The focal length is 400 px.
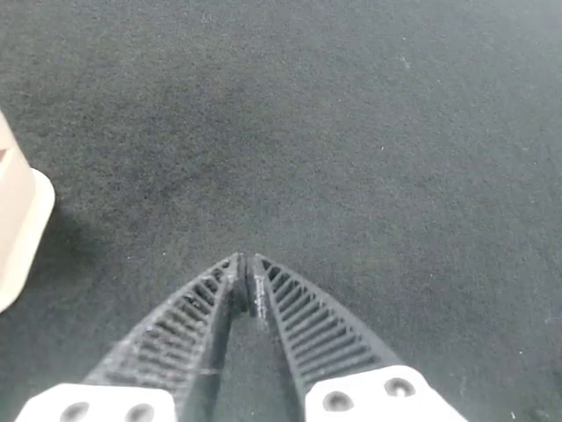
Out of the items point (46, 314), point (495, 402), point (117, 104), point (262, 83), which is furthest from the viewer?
point (262, 83)

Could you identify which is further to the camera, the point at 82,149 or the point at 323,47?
the point at 323,47

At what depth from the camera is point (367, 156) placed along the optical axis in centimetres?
24.1

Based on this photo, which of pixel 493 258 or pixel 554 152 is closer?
pixel 493 258

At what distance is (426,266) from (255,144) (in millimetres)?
115

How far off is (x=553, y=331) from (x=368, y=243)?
0.108 metres

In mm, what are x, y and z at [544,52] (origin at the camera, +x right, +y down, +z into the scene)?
(226, -128, 334)

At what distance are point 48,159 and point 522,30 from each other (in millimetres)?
377

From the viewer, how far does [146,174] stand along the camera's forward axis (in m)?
0.206

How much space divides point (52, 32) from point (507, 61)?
326 mm

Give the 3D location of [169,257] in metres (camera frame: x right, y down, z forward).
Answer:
(-0.050, 0.024, 0.188)

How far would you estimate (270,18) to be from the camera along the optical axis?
28.3cm

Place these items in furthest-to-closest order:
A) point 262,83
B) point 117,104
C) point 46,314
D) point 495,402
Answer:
1. point 262,83
2. point 117,104
3. point 495,402
4. point 46,314

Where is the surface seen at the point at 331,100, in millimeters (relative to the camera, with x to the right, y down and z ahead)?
(36, -67, 258)

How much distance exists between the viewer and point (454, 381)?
18.8cm

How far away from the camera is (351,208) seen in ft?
0.726

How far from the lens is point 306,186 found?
0.222 meters

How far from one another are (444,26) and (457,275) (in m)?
0.213

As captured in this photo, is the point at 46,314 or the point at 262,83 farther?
the point at 262,83

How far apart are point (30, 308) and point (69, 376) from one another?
0.110ft

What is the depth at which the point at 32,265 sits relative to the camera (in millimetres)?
174

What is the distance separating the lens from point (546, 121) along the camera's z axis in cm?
29.1

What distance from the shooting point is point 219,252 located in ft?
0.636
